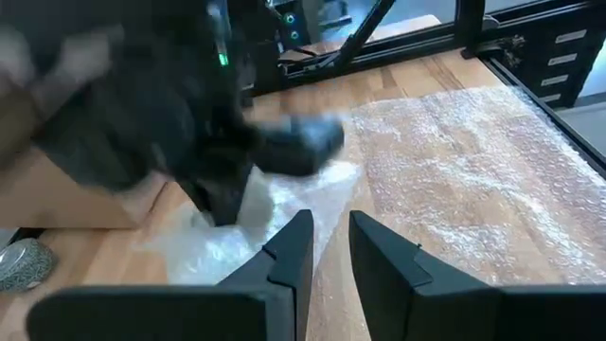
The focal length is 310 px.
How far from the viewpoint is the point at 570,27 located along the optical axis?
19.85 inches

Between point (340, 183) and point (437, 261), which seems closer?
point (437, 261)

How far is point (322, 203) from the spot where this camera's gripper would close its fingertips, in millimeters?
264

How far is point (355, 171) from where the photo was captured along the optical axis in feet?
1.306

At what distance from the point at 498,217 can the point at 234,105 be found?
0.909ft

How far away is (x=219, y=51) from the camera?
16.8 centimetres

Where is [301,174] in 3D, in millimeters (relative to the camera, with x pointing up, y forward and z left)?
(-1, 159, 2)

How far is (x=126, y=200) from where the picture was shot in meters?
0.410

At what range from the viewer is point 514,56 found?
54.4 cm

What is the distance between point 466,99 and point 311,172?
38.3cm

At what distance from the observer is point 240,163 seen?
19.0 centimetres

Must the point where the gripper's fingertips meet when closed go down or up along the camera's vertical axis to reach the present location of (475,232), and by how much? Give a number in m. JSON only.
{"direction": "down", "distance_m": 0.039}

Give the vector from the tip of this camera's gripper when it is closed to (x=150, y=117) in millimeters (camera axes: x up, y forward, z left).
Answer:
(45, 35, 84)

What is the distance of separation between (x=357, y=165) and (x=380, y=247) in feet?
1.103

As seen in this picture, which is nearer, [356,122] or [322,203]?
[322,203]

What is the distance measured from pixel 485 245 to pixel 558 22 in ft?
1.488

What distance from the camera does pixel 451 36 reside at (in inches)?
21.24

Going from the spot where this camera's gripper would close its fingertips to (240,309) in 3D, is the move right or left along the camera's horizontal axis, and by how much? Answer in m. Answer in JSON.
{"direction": "left", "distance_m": 0.017}

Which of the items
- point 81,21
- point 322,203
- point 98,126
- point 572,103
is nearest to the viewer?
point 81,21

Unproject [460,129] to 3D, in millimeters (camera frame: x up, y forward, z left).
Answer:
(59, 405, -206)

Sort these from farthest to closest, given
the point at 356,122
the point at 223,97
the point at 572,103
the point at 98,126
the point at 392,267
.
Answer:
the point at 572,103 → the point at 356,122 → the point at 223,97 → the point at 98,126 → the point at 392,267

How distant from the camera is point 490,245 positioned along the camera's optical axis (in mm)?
286

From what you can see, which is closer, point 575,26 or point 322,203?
point 322,203

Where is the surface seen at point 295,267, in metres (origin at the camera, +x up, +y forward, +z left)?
(-0.020, 0.065, 0.002)

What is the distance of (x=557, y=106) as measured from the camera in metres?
0.614

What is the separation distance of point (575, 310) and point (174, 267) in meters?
0.386

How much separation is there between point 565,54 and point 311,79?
17.89 inches
